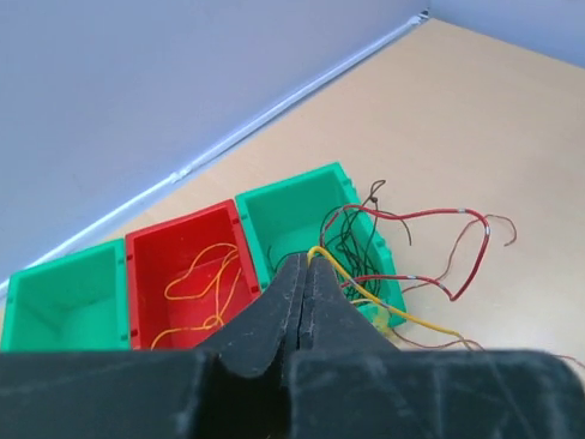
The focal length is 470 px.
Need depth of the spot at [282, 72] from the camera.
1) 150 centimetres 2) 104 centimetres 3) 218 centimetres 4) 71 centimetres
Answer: 4)
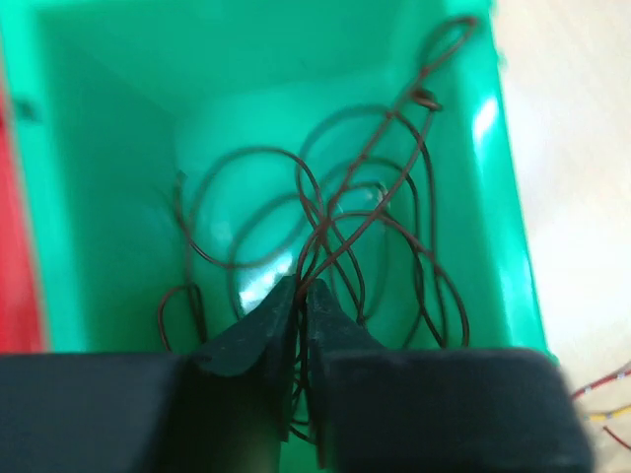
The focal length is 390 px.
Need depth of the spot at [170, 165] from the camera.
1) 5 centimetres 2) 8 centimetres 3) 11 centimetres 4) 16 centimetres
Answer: 4)
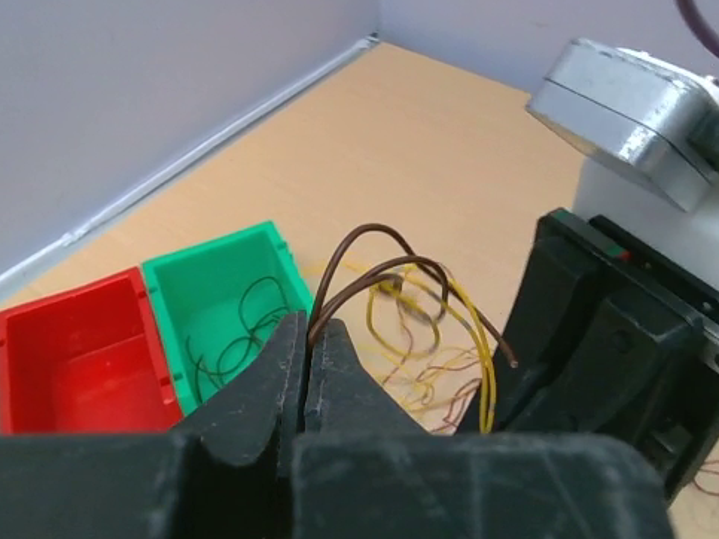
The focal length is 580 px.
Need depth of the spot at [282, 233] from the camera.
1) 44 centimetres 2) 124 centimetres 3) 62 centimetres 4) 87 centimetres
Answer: 3)
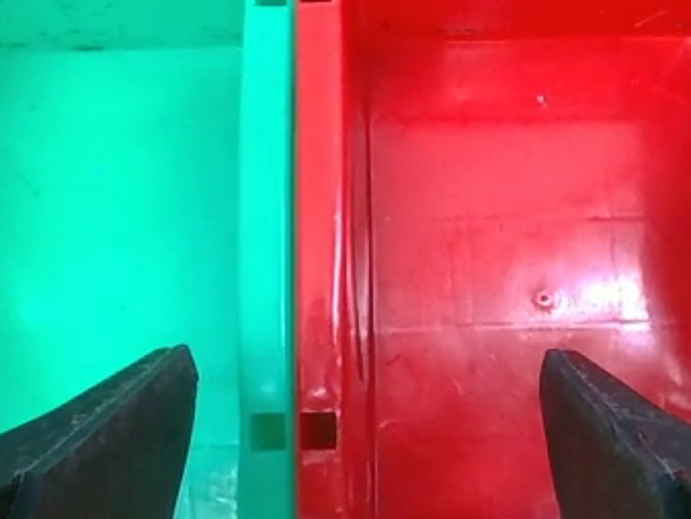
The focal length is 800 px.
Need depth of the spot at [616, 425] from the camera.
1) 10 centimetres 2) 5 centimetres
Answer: 1)
